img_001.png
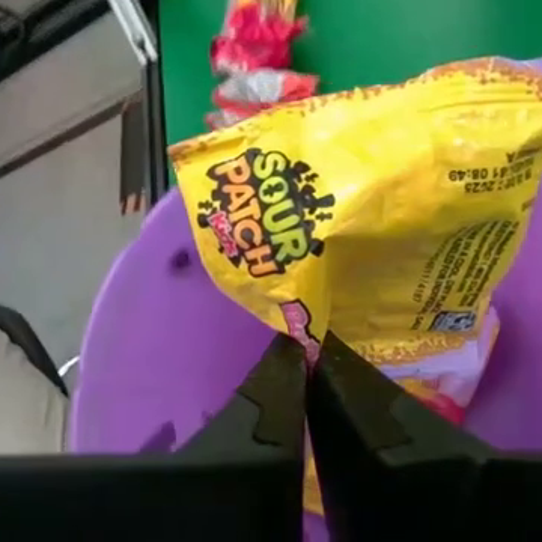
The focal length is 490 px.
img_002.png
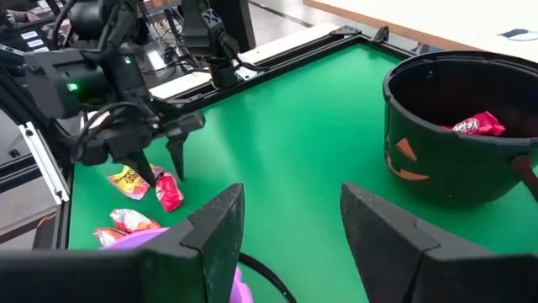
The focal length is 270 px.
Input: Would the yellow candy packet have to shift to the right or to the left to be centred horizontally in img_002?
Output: right
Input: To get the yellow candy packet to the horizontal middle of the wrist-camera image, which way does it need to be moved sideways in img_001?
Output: left
